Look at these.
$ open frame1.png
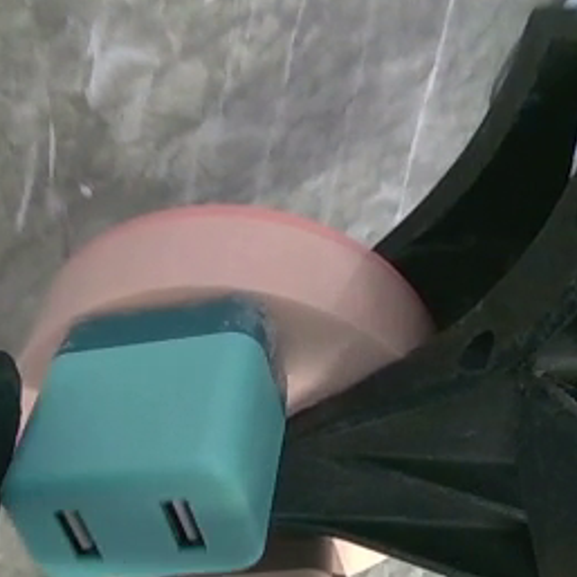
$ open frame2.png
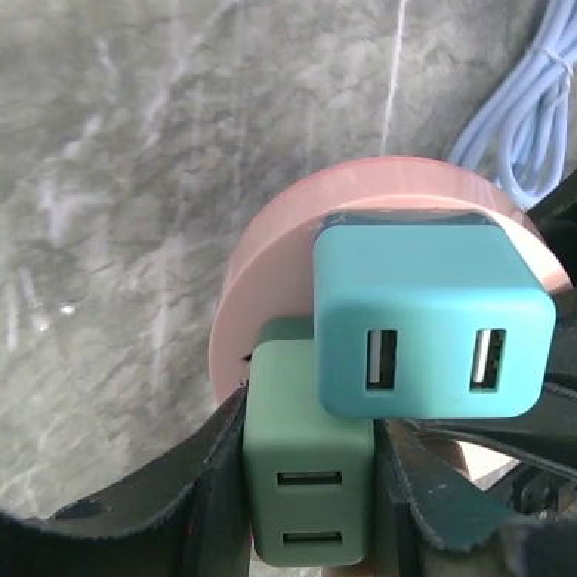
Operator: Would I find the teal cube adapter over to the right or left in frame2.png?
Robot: right
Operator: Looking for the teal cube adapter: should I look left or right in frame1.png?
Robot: left
